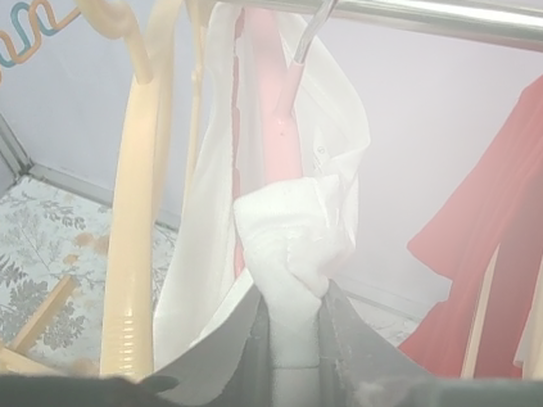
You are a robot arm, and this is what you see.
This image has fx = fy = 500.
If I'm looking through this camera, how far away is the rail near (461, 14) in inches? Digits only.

4.4

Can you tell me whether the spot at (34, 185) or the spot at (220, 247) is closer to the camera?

spot at (220, 247)

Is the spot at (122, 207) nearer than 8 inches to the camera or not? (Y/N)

Y

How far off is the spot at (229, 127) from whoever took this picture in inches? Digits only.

7.2

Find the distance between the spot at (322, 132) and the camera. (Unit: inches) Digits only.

6.7

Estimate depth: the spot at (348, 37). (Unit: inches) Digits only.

17.9

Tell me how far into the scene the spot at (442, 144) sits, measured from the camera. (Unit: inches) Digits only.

19.2

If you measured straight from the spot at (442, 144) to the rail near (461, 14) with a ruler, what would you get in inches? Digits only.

15.6

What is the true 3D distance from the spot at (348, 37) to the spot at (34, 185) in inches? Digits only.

26.1

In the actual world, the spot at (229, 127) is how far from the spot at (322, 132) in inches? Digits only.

1.4

